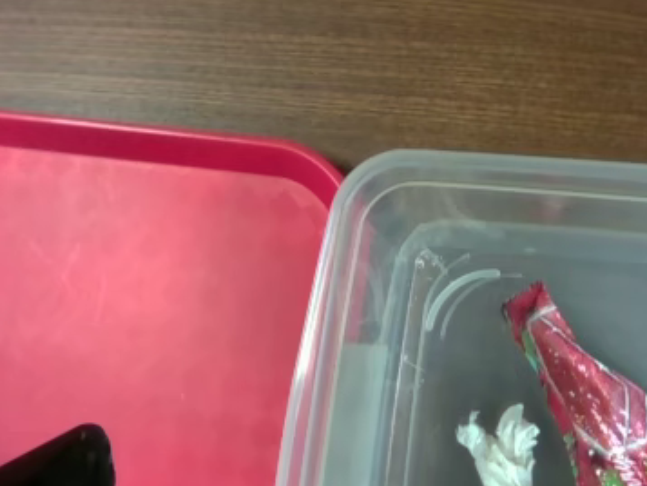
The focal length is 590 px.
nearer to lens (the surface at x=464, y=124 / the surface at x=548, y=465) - the surface at x=548, y=465
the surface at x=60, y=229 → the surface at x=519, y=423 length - 22.5 cm
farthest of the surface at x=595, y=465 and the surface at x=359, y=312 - the surface at x=595, y=465
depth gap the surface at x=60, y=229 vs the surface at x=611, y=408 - 8.9 cm
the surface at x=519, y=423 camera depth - 21.0 cm
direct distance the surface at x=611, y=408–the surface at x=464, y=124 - 13.2 cm
